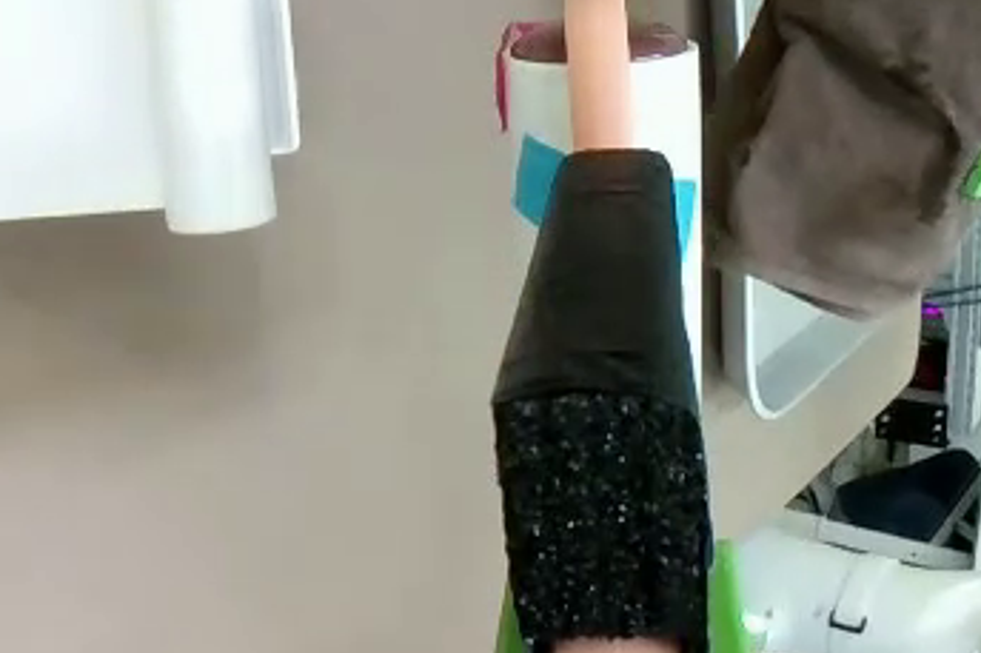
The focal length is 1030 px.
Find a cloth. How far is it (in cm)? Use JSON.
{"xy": [891, 64], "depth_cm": 37.7}
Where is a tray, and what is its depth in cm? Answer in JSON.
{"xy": [782, 346], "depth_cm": 68.2}
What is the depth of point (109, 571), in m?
0.309
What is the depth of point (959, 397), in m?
1.893
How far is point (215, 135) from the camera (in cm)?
21.6
